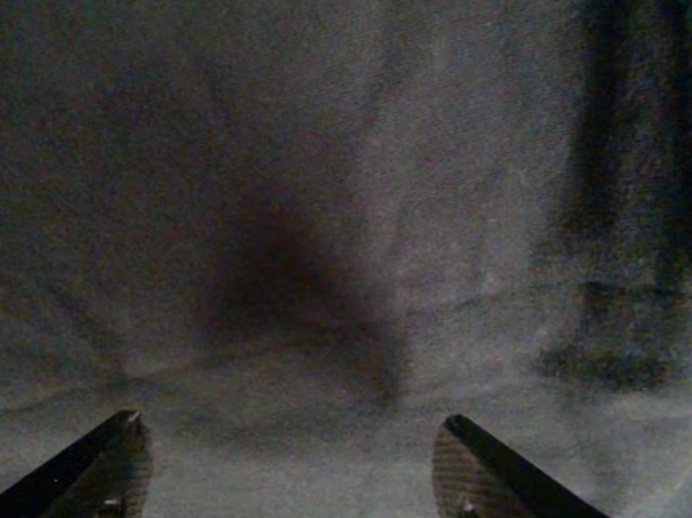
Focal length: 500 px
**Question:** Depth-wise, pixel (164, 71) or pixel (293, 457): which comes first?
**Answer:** pixel (164, 71)

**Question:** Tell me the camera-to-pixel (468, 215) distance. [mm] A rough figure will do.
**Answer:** 103

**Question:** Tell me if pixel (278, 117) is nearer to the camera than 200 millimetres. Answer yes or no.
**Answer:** yes

